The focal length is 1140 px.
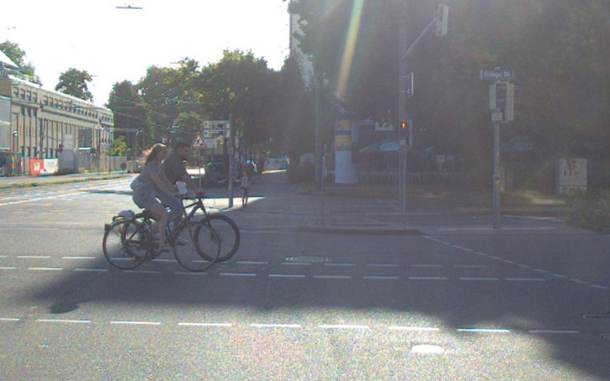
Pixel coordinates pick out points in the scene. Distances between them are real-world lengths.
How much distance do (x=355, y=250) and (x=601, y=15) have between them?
79.4 feet

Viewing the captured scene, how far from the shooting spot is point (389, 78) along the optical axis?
4696 cm

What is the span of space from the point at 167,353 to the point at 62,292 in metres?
4.52

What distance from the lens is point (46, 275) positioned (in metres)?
15.5

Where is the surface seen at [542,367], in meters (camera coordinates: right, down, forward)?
(1.96, 1.39, 9.36)

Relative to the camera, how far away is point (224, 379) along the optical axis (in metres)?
8.34

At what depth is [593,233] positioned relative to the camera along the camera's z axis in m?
24.0

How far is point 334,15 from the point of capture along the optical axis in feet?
157

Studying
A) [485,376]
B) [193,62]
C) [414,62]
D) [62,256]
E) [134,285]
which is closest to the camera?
[485,376]

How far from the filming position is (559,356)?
979cm

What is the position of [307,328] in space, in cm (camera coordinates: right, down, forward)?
(3, 129, 1117)

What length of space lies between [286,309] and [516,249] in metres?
9.07

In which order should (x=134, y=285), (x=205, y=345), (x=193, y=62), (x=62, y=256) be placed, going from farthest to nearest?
(x=193, y=62) > (x=62, y=256) > (x=134, y=285) > (x=205, y=345)

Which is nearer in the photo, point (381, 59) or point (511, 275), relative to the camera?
point (511, 275)

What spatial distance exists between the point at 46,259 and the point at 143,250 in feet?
6.83

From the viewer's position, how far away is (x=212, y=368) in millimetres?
8904

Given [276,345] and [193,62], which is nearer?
[276,345]

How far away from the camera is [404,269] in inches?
688

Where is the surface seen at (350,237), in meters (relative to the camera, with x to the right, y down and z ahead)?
(0.93, 0.92, 23.04)

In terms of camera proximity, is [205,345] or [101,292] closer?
[205,345]

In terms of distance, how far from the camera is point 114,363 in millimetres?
9051

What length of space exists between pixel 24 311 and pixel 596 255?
11.1 m

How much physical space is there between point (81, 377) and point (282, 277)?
7.69 m
